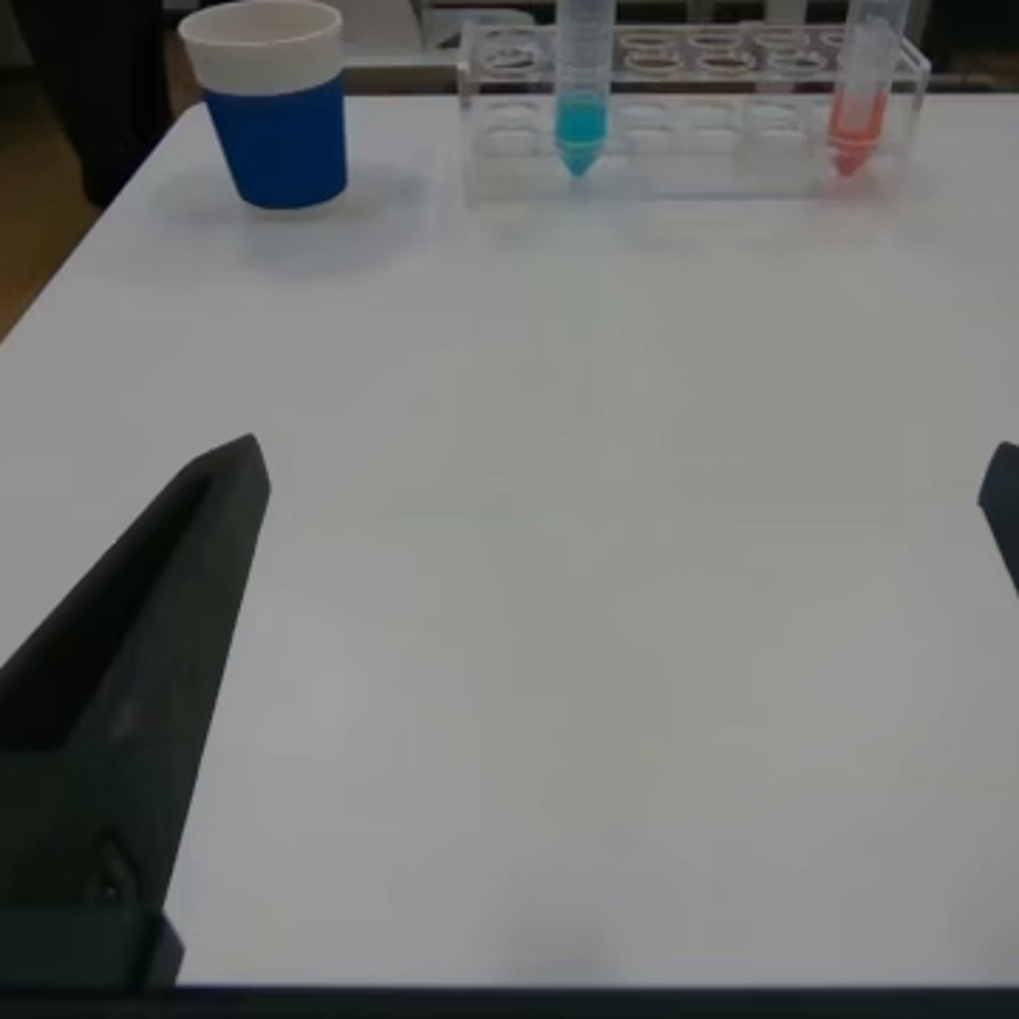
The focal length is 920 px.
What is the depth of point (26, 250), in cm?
194.7
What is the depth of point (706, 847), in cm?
23.5
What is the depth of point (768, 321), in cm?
41.2
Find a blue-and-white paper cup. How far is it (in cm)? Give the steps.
Location: (275, 157)
Endpoints: (208, 107), (343, 102)
Size in the image = sqrt((343 - 208)**2 + (107 - 102)**2) = 135 px
True size ~ 6.5 cm
Depth = focal length * true size / size in the image = 920 * 6.5 / 135 = 44.3 cm
